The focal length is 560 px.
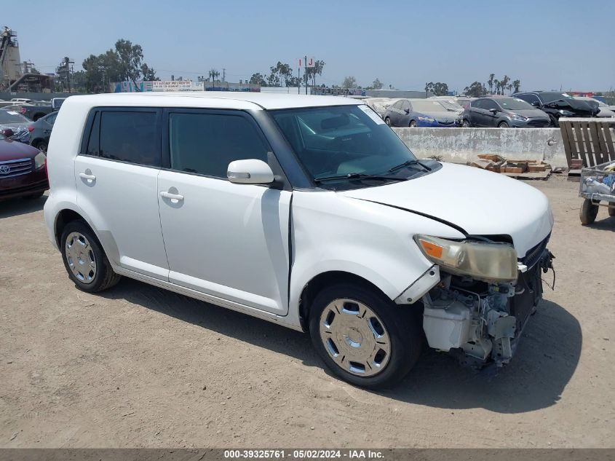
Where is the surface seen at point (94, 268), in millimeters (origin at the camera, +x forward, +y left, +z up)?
(5426, 2075, -368)

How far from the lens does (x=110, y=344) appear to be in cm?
455

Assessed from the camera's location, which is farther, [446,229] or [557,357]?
[557,357]

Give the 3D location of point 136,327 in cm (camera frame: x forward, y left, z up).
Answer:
(487, 149, -85)

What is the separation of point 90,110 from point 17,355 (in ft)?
7.40

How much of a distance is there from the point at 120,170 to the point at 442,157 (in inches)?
417

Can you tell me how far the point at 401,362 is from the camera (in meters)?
3.49

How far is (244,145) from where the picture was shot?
163 inches

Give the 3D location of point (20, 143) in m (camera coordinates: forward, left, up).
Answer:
(10.70, 5.52, 1.66)

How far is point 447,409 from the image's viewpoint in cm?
354

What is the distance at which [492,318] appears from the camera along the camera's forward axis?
3.39m

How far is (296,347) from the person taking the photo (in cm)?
443

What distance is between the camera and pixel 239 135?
4156 millimetres

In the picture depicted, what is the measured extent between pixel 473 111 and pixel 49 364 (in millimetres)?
19637

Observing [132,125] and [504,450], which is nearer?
[504,450]

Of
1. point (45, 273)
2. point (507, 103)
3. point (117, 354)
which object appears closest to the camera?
point (117, 354)

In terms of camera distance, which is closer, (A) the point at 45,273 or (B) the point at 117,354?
(B) the point at 117,354

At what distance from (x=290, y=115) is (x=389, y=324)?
68.6 inches

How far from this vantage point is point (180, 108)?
4.48 metres

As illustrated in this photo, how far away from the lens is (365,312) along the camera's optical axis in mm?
3543

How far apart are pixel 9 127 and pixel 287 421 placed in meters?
18.6

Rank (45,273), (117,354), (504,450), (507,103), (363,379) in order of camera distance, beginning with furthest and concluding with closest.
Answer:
(507,103) → (45,273) → (117,354) → (363,379) → (504,450)

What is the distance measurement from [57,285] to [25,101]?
4048cm
